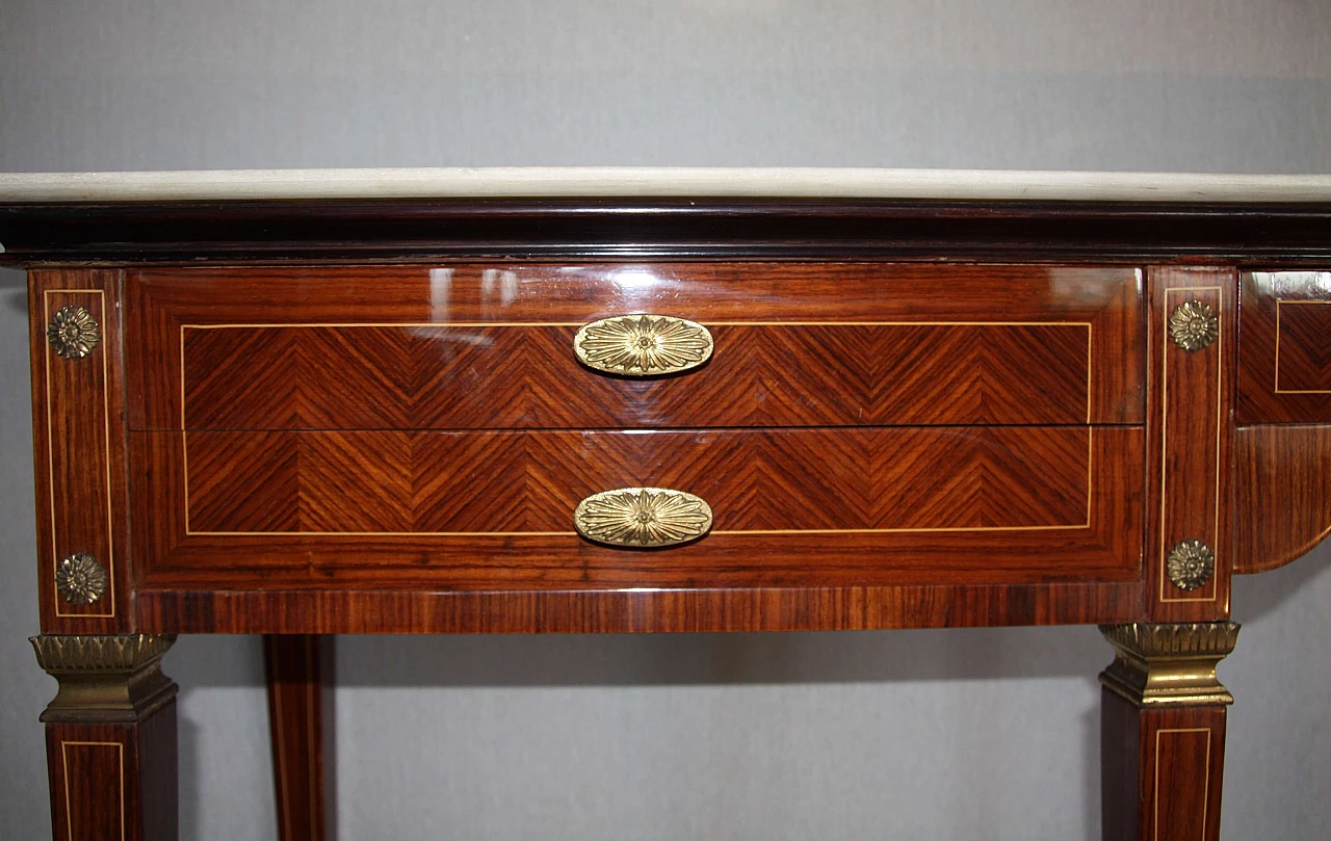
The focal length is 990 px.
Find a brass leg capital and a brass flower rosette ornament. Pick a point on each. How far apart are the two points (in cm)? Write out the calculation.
Brass leg capital: at (105, 676), depth ≈ 43.5 cm
Brass flower rosette ornament: at (643, 517), depth ≈ 43.5 cm
Offset in the image plane ≈ 24.6 cm
Depth offset = 43.5 - 43.5 = 0.0 cm
Distance = √(offset in the image plane² + depth offset²) = √(24.6² + 0.0²) = 24.6 cm
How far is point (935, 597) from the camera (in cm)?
44.2
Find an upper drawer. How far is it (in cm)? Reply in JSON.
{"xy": [542, 375], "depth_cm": 43.6}
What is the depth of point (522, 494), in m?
0.438
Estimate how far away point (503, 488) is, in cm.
43.8
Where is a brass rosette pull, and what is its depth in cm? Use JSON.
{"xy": [643, 345], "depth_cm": 43.1}
